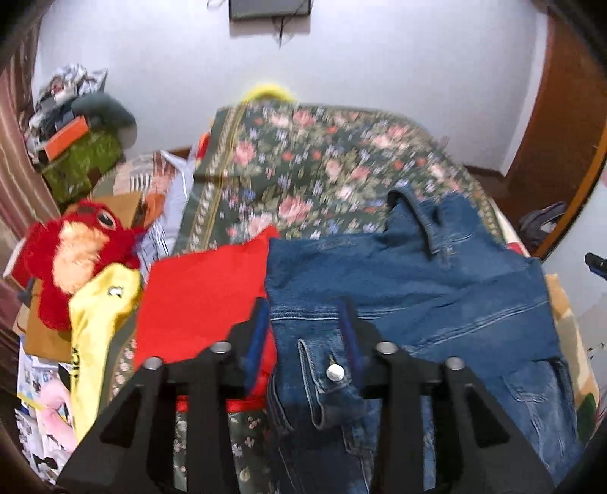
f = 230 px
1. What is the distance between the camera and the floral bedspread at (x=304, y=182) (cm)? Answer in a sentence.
Along the camera's viewing axis, the floral bedspread at (x=304, y=182) is 45.2 cm out.
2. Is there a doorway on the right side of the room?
Yes, there is a doorway on the right side.
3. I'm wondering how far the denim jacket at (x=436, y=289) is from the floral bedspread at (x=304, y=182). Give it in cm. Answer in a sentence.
Measured in 3D, the distance from the floral bedspread at (x=304, y=182) to the denim jacket at (x=436, y=289) is 31.6 cm.
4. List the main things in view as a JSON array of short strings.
["blue denim garment", "red cloth", "floral bedspread", "red plush toy", "yellow cloth", "black gripper fingers", "brown door", "pile of clothes and bags", "curtain"]
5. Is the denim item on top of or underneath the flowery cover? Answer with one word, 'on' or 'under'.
on
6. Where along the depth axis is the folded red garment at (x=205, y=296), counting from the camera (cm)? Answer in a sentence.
Along the camera's viewing axis, the folded red garment at (x=205, y=296) is 24.6 cm out.
